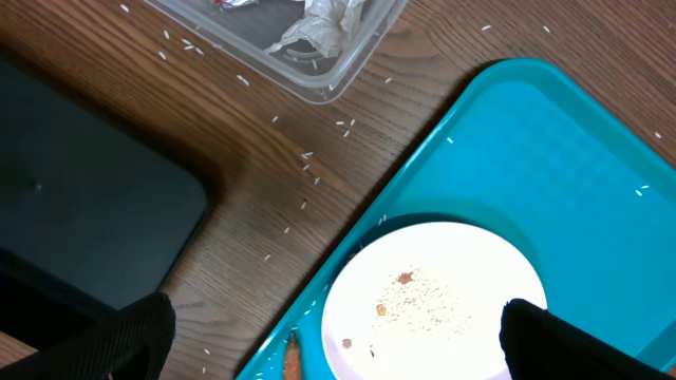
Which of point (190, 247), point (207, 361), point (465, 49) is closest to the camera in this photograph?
point (465, 49)

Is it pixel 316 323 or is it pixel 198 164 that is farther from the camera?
pixel 316 323

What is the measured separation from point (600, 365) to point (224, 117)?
264mm

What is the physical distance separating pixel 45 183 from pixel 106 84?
0.094 metres

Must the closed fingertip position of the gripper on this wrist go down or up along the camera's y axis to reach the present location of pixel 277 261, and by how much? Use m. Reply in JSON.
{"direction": "down", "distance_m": 0.027}

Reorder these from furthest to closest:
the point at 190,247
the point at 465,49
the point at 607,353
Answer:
the point at 190,247
the point at 465,49
the point at 607,353

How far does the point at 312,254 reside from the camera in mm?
293

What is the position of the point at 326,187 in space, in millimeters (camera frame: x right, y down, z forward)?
(-10, -3, 281)

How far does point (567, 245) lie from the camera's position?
29.1cm

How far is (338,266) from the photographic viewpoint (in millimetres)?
288

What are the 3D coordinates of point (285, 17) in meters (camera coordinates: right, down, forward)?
(-0.040, -0.129, 0.253)

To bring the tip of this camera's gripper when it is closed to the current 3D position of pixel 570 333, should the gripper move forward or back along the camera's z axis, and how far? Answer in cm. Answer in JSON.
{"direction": "back", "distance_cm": 2.3}

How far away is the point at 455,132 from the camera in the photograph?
0.271m

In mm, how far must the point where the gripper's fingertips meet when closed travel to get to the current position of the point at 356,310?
209

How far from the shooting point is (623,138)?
0.262m

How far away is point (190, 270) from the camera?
294 mm

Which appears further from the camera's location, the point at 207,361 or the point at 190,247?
the point at 207,361

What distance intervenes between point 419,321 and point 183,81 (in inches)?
10.82

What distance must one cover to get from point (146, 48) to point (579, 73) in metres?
0.334

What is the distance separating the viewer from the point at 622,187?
0.281 m

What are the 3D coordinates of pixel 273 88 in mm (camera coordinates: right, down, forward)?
(-51, -79, 265)

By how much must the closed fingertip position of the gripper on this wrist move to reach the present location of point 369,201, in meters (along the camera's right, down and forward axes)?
(0.026, -0.025, 0.189)

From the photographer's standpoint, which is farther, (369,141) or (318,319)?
(318,319)

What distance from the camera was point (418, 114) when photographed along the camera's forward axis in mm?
271

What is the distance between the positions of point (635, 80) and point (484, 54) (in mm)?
123

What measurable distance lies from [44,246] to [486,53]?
0.391 m

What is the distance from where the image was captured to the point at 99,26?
254 mm
